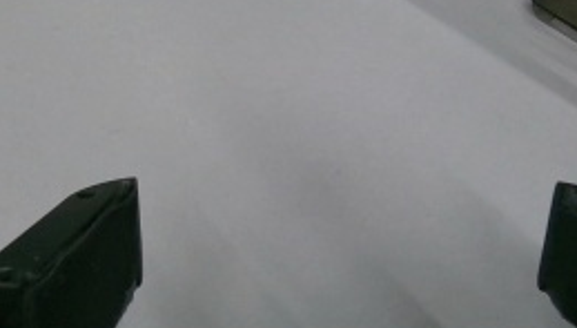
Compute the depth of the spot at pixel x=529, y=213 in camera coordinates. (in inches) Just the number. 5.5
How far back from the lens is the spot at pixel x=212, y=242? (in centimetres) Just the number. 13.3
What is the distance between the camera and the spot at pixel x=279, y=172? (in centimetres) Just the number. 14.7
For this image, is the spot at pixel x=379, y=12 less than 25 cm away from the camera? Yes
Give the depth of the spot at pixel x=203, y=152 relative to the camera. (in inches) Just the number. 6.0
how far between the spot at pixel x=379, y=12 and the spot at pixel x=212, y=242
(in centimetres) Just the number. 11.6
